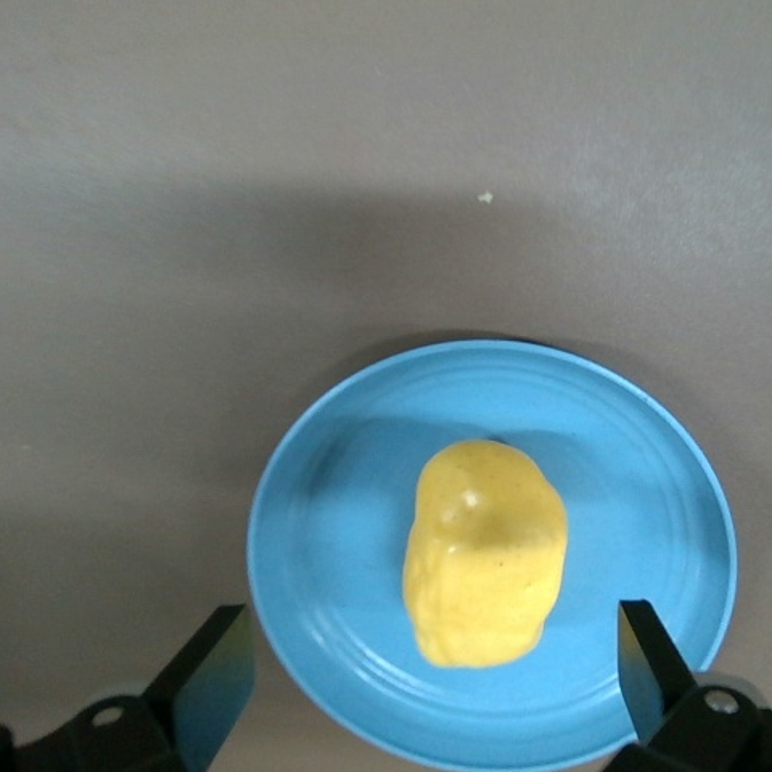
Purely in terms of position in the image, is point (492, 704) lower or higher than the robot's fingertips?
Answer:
lower
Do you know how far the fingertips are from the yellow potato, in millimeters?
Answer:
45 mm
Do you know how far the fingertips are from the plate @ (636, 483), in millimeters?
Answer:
110 mm
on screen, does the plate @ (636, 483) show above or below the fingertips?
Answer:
above
